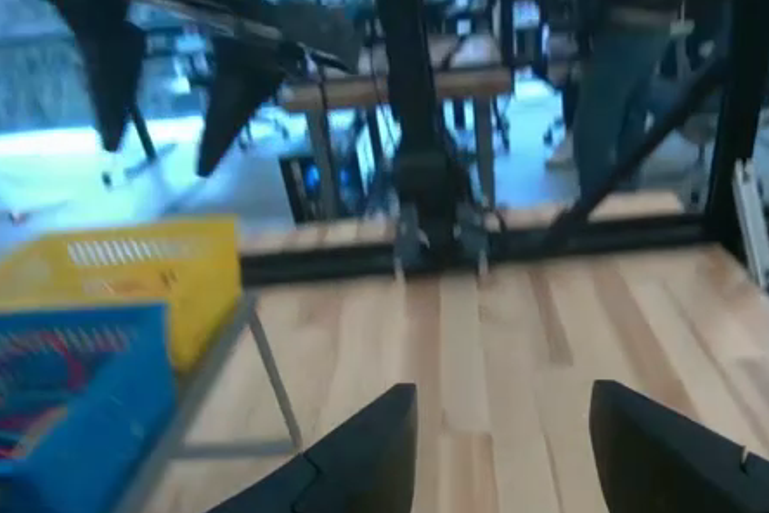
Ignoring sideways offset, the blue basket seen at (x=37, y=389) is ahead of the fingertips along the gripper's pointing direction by 18 centimetres.
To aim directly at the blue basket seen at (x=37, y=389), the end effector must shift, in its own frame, down.
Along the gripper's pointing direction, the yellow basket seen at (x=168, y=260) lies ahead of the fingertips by 28 centimetres.
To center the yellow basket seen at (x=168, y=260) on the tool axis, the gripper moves 21 centimetres left and 5 centimetres down.
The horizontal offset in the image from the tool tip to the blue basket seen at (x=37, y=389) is 25 centimetres left.
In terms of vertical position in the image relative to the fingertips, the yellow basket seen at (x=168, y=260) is further up.
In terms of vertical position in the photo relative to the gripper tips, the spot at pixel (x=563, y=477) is further down.
